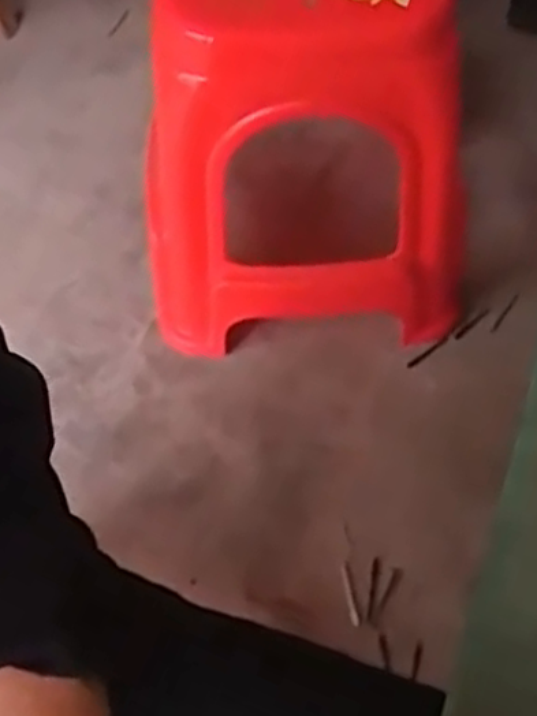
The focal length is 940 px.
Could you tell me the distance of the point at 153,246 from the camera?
1179mm

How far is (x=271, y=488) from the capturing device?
1147 mm

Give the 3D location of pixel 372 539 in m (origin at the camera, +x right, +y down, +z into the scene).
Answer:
(0.117, 0.200, 1.086)

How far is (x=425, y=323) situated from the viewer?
47.48 inches

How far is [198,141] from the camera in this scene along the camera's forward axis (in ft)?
3.224

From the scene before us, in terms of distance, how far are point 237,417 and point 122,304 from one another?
24.5cm

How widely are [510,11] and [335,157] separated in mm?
388

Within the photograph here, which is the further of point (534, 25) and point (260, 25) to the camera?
point (534, 25)

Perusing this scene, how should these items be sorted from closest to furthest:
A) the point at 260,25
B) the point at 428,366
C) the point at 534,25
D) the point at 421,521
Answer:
the point at 260,25
the point at 421,521
the point at 428,366
the point at 534,25

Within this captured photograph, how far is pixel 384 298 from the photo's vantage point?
1128 millimetres

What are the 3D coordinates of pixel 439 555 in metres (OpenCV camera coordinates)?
(0.186, 0.212, 1.058)

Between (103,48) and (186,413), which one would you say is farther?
(103,48)

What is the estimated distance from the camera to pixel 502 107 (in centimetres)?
166.7

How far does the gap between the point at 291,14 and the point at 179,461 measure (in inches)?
22.69

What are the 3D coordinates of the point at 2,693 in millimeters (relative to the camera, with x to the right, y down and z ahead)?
(-80, 99, 298)

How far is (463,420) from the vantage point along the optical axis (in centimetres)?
112.7

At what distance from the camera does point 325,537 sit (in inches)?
43.49

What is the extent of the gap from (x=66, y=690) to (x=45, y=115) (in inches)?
53.55

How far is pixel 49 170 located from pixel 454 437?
0.770 m

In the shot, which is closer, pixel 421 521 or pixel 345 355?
pixel 421 521

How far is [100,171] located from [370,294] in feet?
1.719

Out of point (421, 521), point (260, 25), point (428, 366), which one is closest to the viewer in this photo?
point (260, 25)

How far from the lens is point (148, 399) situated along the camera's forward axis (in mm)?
1234
